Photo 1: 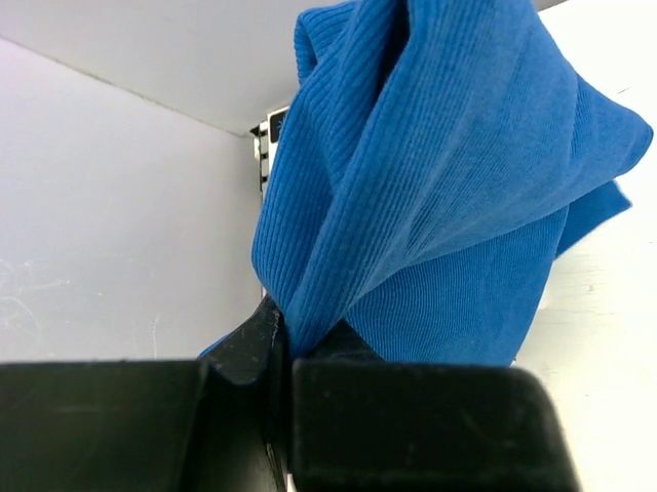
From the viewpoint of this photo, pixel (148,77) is 38 cm away.
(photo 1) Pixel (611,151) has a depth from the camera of 16 cm.
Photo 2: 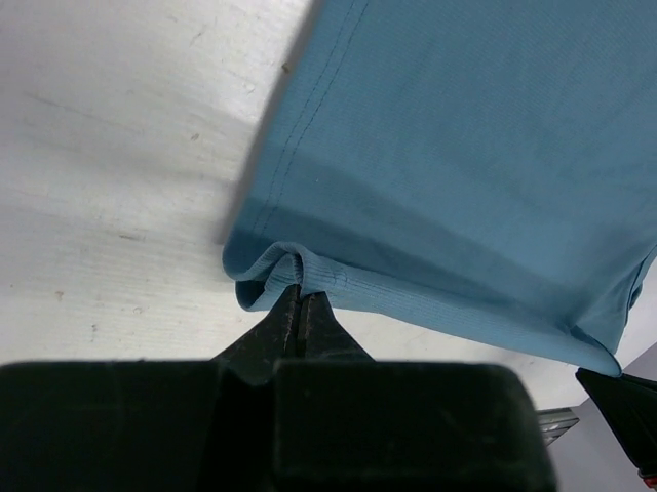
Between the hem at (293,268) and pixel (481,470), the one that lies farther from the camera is the hem at (293,268).
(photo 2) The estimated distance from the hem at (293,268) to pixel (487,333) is 17 cm.
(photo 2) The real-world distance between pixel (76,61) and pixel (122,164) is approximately 4 cm.
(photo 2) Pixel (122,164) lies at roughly 15 cm from the camera.
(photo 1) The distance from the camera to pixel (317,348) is 9 cm.
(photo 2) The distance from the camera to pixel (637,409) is 32 cm.
